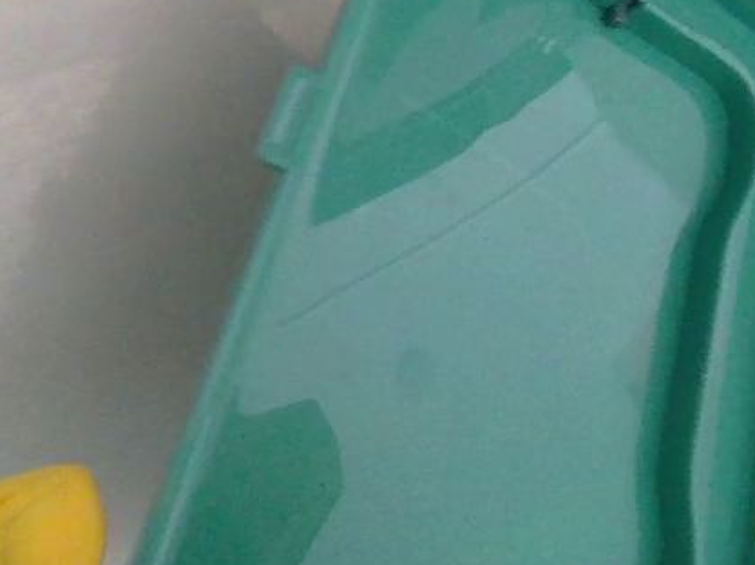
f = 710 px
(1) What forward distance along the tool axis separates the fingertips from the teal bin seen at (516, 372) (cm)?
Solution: 7 centimetres
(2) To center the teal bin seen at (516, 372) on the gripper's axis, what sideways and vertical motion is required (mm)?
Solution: 21 millimetres to the right and 32 millimetres down
